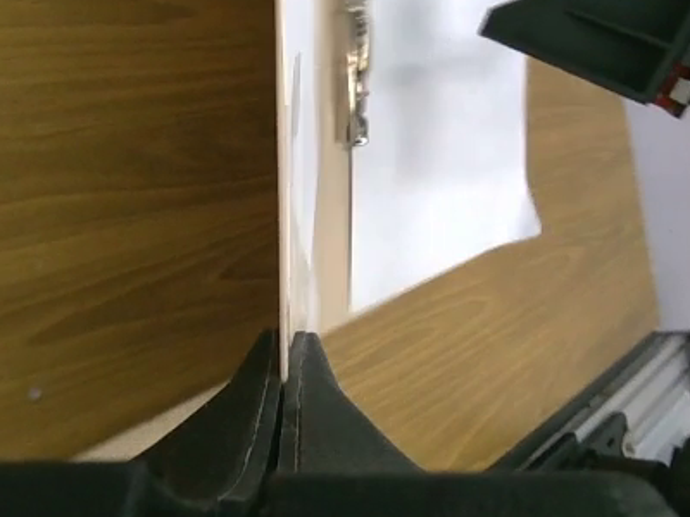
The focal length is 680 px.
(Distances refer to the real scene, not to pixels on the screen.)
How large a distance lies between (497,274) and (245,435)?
1.487 feet

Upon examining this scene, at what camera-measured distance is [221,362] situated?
325 millimetres

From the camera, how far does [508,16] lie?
308 mm

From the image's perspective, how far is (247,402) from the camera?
9.9 cm

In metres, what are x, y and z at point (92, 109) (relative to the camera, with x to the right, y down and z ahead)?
(-0.109, -0.064, 0.286)

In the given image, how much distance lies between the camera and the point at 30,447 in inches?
10.04

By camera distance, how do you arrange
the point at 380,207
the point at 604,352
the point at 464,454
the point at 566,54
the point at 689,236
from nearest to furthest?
the point at 566,54
the point at 380,207
the point at 464,454
the point at 604,352
the point at 689,236

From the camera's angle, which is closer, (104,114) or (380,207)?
(104,114)

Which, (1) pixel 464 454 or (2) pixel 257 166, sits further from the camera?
(1) pixel 464 454

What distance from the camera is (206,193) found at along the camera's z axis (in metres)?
0.327

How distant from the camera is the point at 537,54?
307 mm

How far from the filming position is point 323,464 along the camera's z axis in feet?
0.254

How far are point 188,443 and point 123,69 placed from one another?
254mm

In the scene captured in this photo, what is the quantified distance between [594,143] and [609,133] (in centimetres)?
4.6

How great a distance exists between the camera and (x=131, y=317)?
292 millimetres

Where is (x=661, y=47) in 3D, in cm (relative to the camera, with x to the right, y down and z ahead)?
(13.2, -8.9, 28.6)

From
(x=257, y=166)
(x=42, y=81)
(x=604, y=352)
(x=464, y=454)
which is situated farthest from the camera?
(x=604, y=352)

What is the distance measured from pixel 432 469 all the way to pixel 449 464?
23 millimetres

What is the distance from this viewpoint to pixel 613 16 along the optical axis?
0.958ft

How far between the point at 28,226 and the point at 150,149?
6.8 centimetres

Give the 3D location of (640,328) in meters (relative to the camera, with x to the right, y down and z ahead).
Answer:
(0.315, 0.075, 0.730)

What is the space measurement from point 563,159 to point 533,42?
1.109ft

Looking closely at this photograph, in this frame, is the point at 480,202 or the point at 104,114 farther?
the point at 480,202
